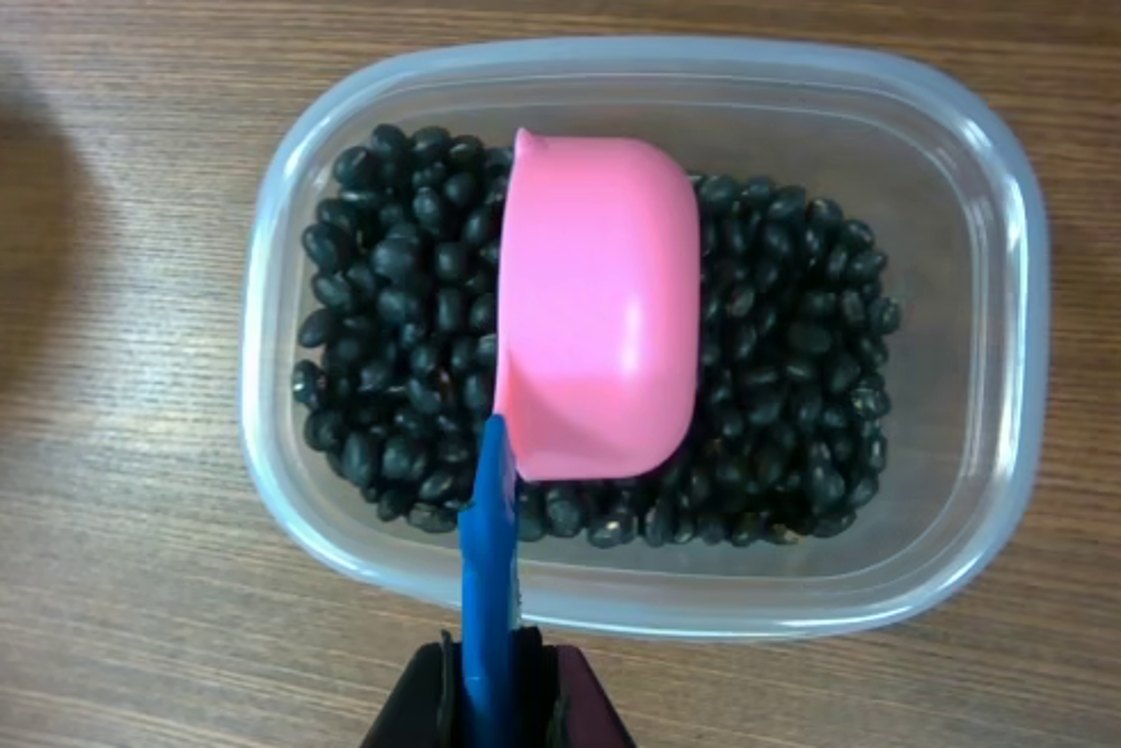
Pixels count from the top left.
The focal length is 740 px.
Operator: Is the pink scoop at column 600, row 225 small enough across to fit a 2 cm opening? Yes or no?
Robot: no
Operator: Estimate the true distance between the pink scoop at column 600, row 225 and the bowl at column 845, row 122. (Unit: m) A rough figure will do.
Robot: Straight line: 0.07 m.
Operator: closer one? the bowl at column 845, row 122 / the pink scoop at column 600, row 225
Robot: It looks like the pink scoop is nearer.
